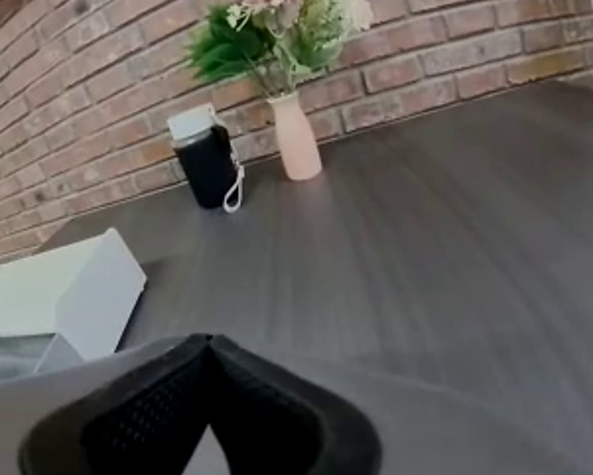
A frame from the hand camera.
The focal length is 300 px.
In camera coordinates, the spot at (328, 205) has a depth of 38.0cm.
Of the spot at (199, 146) and the spot at (450, 251), the one farther from the camera is the spot at (199, 146).
Measured in 3D, the distance from the spot at (402, 320) to the spot at (113, 316) is 25.7cm.
Measured point to point, the spot at (115, 58) and the spot at (450, 251) are 63.5cm apart.
Measured in 3D, the distance from the spot at (328, 205) to the spot at (410, 152) is 16.6cm.
The picture puts the spot at (113, 316) at a depth of 25.5cm.
Looking through the camera, the spot at (402, 320) is about 22.6cm away.
